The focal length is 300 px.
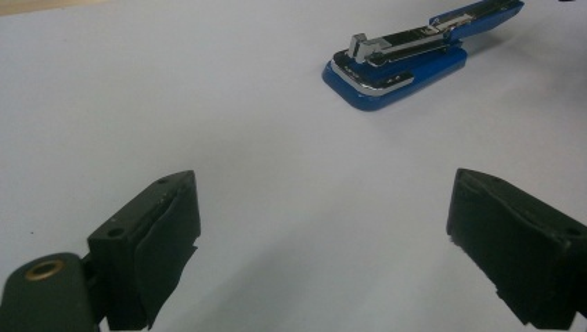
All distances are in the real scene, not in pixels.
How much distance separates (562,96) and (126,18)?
389 millimetres

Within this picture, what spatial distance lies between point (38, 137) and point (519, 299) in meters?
0.24

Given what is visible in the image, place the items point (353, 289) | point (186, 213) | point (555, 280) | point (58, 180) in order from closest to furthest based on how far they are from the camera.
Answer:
point (555, 280) < point (186, 213) < point (353, 289) < point (58, 180)

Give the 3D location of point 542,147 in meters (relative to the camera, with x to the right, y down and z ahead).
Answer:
(0.178, -0.014, 0.214)

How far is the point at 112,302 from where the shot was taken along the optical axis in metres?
0.07

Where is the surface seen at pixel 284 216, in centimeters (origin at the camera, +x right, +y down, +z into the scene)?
(-0.5, 2.7, 16.0)

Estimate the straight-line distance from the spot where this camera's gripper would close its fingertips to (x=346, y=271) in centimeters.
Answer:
5.6

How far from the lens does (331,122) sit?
0.21 m

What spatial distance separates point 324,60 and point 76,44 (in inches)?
7.89

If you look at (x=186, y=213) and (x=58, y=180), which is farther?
(x=58, y=180)

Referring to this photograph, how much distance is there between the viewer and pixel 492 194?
7.4 cm

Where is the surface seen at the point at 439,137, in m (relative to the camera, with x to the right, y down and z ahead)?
(0.102, -0.020, 0.210)

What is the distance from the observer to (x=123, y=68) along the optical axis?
0.738 feet

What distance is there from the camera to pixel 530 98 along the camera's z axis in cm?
24.9

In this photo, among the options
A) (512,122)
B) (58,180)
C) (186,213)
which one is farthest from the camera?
(512,122)

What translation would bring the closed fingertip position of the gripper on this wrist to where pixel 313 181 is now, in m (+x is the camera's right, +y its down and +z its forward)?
(0.002, 0.002, 0.063)

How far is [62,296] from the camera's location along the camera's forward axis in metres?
0.05

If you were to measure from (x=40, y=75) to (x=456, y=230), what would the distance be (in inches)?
10.71

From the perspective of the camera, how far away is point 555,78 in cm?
27.3

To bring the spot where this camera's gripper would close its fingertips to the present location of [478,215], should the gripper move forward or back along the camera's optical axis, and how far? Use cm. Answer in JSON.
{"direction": "back", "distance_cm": 3.6}

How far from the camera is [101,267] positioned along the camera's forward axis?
0.06 m

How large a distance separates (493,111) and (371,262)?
172mm

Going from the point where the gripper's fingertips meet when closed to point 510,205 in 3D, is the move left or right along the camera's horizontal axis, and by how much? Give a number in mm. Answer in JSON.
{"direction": "right", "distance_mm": 41}

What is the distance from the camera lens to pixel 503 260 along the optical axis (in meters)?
0.07

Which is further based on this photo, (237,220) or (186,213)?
(237,220)

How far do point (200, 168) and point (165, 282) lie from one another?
0.350ft

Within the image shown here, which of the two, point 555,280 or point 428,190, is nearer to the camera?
point 555,280
